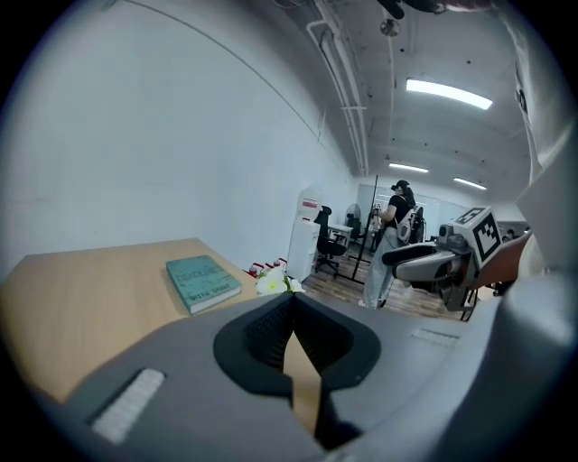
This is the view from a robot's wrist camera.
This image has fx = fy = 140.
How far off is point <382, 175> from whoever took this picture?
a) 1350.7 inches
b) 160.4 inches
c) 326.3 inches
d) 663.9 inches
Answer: b
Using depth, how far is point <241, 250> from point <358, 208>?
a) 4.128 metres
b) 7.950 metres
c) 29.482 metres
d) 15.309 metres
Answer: a
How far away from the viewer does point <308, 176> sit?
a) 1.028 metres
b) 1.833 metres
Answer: b
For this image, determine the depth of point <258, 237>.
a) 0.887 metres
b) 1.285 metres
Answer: b
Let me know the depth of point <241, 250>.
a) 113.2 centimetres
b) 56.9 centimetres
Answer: a
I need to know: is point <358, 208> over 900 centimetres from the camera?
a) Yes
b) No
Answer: b
